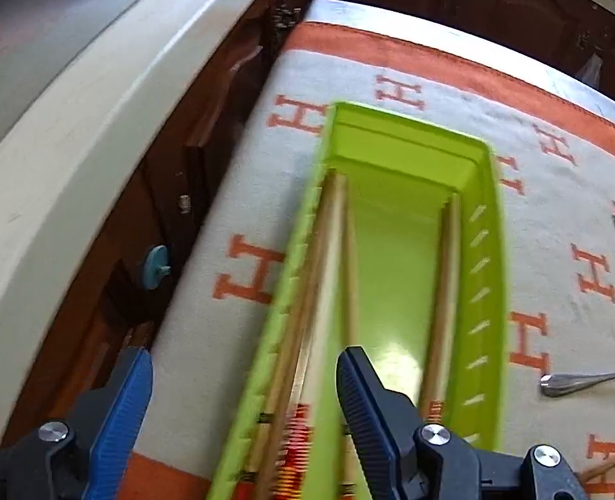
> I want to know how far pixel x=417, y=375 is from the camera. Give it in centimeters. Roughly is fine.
21 cm
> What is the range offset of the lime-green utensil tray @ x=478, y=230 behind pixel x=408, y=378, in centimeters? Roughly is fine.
3 cm
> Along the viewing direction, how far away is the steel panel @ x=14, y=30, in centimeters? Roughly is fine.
13 cm
